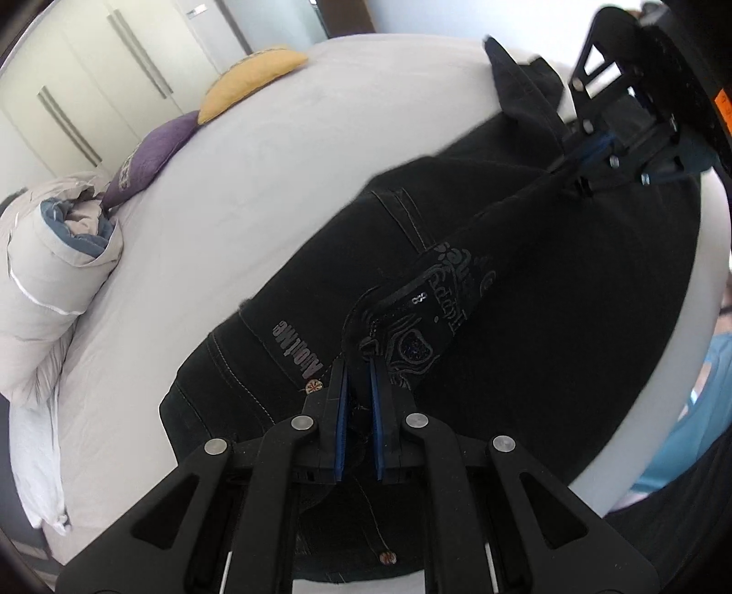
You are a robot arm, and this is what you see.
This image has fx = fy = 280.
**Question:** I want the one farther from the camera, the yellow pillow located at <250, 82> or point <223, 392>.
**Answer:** Checking the yellow pillow located at <250, 82> against point <223, 392>, the farther from the camera turns out to be the yellow pillow located at <250, 82>.

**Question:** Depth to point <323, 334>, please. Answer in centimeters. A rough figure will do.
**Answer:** Point <323, 334> has a depth from the camera of 15 cm.

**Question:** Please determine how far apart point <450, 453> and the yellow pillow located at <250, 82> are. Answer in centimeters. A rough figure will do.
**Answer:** Point <450, 453> and the yellow pillow located at <250, 82> are 124 cm apart.

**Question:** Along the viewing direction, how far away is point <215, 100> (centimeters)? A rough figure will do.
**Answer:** Looking through the camera, point <215, 100> is about 80 cm away.

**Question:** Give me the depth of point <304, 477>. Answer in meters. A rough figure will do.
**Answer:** The depth of point <304, 477> is 0.07 m.

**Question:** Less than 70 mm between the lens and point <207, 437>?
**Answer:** no

